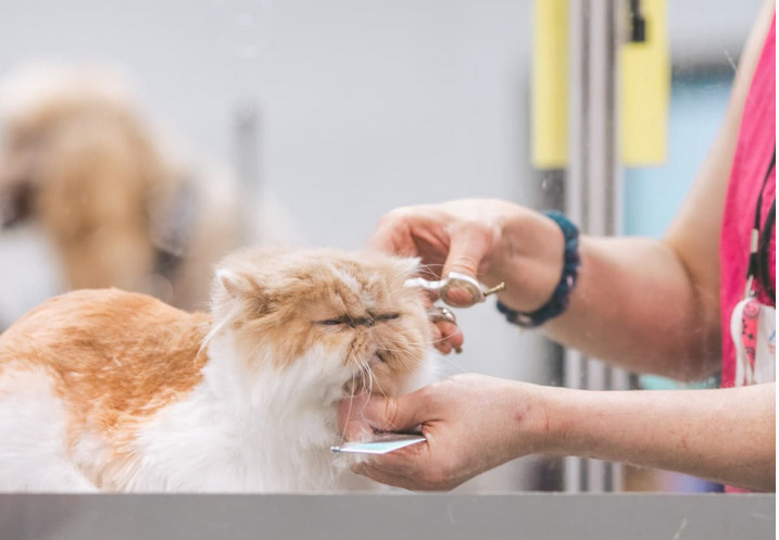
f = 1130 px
### Give the true size of the blue beaded bracelet seen at (562, 286) along its longest axis. No need to be exact. Tell me briefly.
It comes to about 8 centimeters.

### Estimate the distance between the camera and the blue beaded bracelet seen at (562, 286). No need to be exact. Tell me briefly.
Roughly 84 centimeters from the viewpoint.

